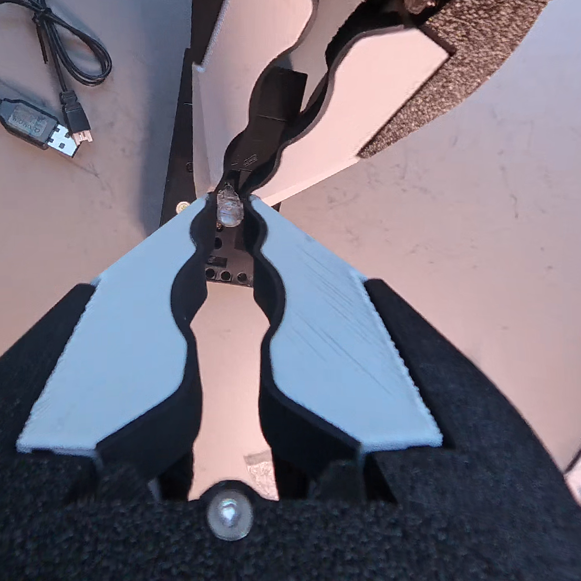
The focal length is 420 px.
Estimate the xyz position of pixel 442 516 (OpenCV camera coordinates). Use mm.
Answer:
(19, 29, 62)

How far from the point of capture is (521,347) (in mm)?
285

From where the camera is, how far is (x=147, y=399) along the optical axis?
0.228ft

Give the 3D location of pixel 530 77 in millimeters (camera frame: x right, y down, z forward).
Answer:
(123, -114, 229)

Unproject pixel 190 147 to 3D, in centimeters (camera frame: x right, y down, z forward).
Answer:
(-4.8, -6.9, 18.9)

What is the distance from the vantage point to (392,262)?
0.250 m

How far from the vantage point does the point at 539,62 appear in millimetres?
227

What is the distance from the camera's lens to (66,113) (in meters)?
0.179

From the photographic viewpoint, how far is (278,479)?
10.94 inches

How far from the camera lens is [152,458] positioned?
0.071 m

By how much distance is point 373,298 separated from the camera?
0.096m

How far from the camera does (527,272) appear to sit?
26.8 cm
